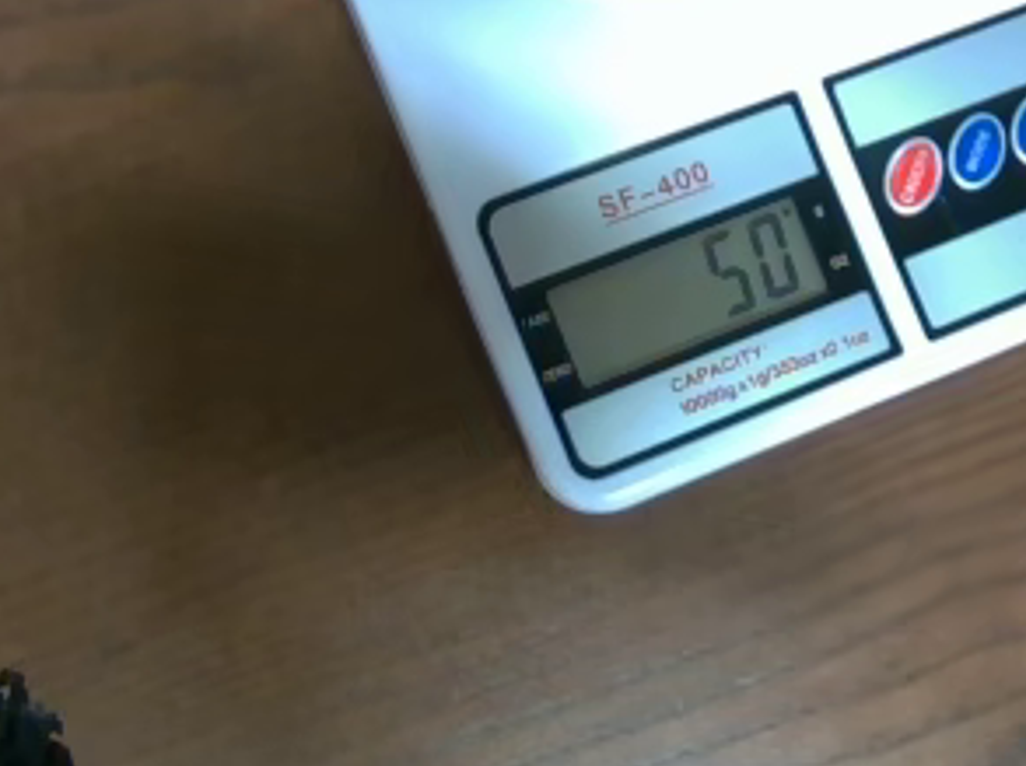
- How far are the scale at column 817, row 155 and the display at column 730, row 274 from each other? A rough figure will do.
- 3cm.
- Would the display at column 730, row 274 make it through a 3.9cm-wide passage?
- Yep.
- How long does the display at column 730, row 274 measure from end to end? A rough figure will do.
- 5cm.
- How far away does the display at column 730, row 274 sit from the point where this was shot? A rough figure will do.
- 22cm.
